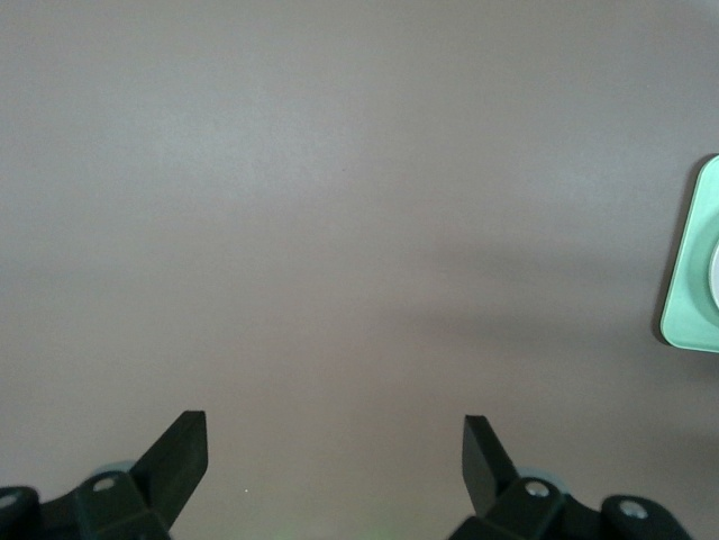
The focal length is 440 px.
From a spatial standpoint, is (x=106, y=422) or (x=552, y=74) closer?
(x=552, y=74)

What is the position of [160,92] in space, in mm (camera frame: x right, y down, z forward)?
(-272, -244, 579)

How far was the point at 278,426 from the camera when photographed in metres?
0.659

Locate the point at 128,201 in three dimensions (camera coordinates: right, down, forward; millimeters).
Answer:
(-328, -102, 606)

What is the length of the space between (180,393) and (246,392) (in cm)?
10.2

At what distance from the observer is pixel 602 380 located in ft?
2.062

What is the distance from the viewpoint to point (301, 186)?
59.4 cm

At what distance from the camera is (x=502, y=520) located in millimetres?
95

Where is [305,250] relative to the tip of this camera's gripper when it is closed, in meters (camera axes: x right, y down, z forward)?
(-0.071, -0.096, 0.445)

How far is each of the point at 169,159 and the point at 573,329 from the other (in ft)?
2.010

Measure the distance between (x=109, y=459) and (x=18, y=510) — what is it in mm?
706

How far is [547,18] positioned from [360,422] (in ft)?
1.985

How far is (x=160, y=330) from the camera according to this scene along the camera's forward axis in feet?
2.093

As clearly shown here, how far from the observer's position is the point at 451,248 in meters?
0.601

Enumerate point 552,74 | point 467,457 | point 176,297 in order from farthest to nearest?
point 176,297 > point 552,74 > point 467,457

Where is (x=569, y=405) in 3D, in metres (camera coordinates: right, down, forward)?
(0.303, 0.192, 0.637)

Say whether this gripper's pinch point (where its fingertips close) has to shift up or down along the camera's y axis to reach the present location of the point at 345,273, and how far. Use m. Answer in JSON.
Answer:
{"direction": "up", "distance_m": 0.064}

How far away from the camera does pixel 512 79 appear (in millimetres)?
561

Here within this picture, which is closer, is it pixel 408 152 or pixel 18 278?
pixel 408 152

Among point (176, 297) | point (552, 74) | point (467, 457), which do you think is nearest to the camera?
point (467, 457)

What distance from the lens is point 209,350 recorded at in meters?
0.641

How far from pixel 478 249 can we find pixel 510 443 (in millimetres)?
300

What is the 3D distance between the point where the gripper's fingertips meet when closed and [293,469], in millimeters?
568

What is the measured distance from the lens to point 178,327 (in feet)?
2.087

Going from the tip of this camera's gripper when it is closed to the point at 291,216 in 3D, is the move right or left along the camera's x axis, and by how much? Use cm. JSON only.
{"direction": "left", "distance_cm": 8.8}

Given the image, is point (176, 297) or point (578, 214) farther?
point (176, 297)

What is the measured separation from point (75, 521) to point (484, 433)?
0.109 metres
